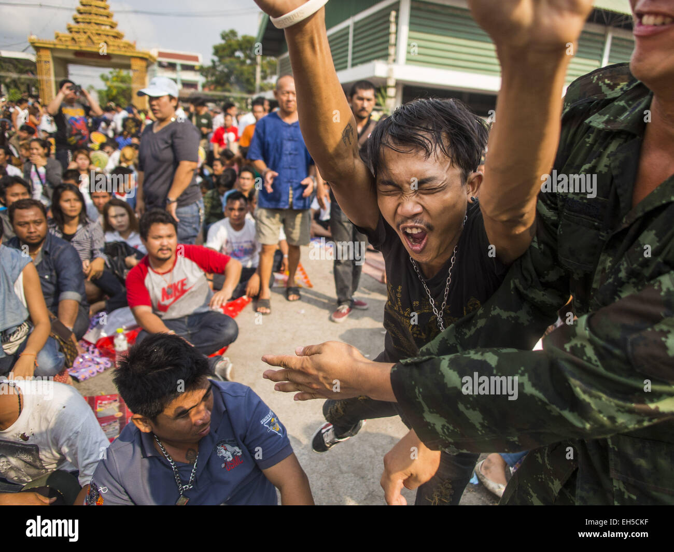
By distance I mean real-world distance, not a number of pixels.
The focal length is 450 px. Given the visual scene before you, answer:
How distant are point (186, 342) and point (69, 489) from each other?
99 centimetres

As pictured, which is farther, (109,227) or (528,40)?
(109,227)

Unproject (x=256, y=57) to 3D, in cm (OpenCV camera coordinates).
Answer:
(-526, -1424, 2933)

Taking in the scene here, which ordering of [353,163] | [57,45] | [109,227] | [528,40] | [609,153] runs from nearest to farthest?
[528,40] → [609,153] → [353,163] → [109,227] → [57,45]

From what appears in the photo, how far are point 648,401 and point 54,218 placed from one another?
5415 millimetres

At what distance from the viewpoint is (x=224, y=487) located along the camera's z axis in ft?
6.53

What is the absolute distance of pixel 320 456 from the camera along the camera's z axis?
2.82 m

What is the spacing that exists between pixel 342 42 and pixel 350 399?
12896 mm

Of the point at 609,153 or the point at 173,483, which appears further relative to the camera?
the point at 173,483

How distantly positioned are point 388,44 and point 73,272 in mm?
8981

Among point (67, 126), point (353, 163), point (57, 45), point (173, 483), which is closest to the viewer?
point (353, 163)

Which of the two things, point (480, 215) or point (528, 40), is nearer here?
point (528, 40)

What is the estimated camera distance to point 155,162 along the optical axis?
4910 mm

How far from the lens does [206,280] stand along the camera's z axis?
4223 millimetres

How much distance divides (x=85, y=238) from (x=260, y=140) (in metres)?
2.16

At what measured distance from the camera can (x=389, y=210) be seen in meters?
1.47

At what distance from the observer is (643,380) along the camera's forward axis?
87cm

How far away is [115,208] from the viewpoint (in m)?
5.22

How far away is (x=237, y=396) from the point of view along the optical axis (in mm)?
2117

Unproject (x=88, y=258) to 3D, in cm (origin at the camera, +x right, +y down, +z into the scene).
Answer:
(-267, -19, 483)

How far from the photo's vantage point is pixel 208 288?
4211 mm

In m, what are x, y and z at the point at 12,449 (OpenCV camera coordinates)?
(-1.71, 0.91, 2.38)
